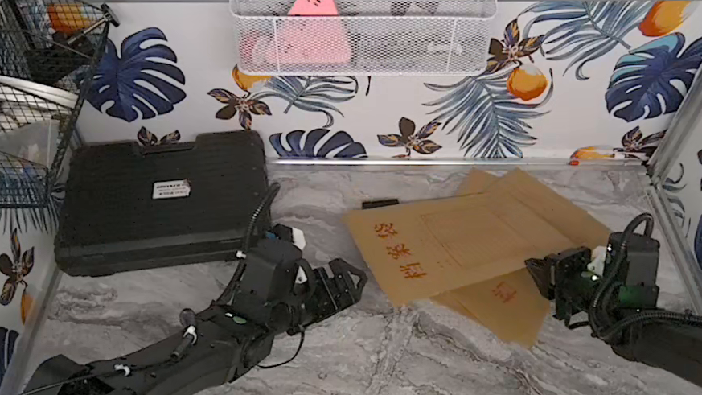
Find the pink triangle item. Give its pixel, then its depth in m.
(314, 33), 0.907 m
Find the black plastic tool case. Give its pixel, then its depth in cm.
(120, 200), 114.5 cm
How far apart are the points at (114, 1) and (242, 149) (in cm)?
34.5
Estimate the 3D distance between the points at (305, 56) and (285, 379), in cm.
50.2
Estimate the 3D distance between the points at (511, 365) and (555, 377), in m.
0.069
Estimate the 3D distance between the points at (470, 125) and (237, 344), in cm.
76.2
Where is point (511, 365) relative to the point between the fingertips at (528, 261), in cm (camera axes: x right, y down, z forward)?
-3.0, 16.8, -0.5
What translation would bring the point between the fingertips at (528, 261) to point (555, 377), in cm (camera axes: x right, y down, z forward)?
3.6, 18.3, -2.1
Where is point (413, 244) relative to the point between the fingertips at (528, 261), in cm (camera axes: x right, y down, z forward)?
-17.9, -2.6, 5.4
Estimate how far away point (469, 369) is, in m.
0.961
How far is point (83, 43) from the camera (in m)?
0.958
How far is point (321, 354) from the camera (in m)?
0.976
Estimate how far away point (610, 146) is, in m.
1.264
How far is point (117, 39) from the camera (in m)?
1.054
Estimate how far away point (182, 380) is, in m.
0.569
